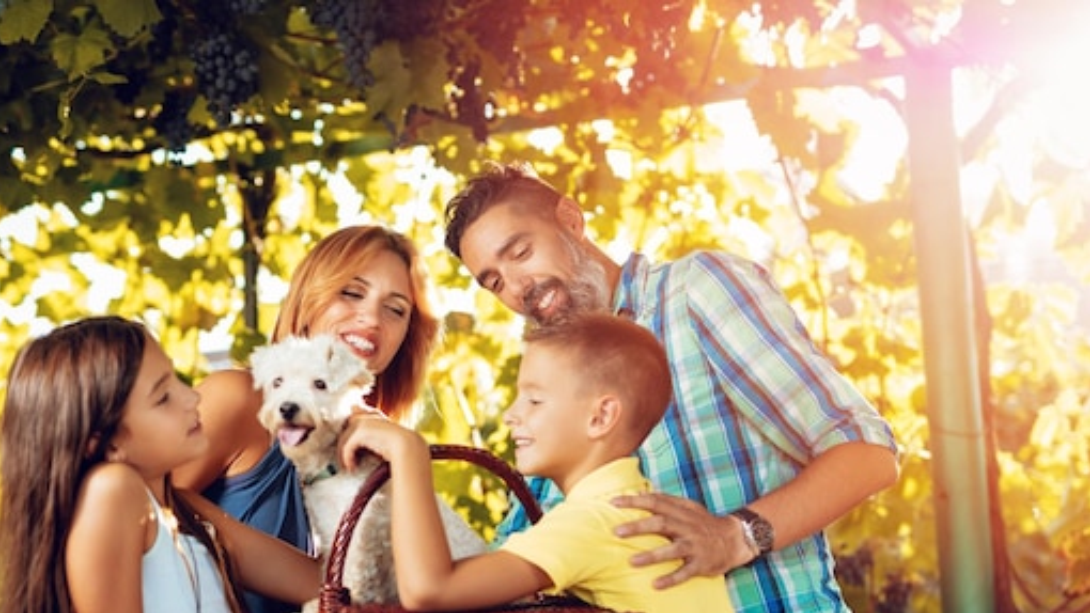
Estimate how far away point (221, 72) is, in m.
3.764
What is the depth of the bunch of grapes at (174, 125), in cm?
421.5
